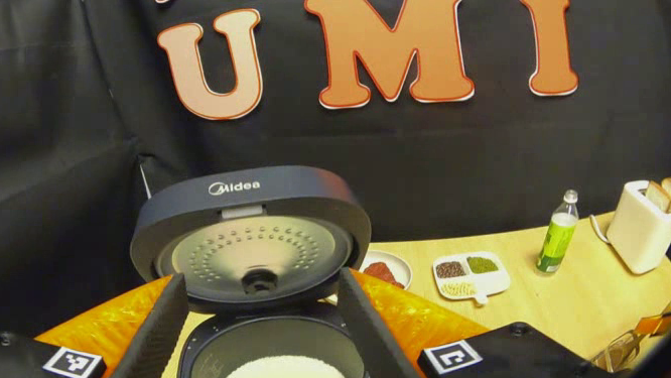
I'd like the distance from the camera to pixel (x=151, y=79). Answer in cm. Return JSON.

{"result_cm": 79.9}

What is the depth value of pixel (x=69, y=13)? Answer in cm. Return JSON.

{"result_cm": 58.9}

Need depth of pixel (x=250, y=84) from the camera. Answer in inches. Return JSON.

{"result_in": 28.8}

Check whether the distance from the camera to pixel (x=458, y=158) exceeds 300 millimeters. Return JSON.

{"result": true}

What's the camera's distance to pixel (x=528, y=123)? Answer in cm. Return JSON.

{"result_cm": 61.7}

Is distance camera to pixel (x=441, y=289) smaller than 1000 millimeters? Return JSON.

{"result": true}

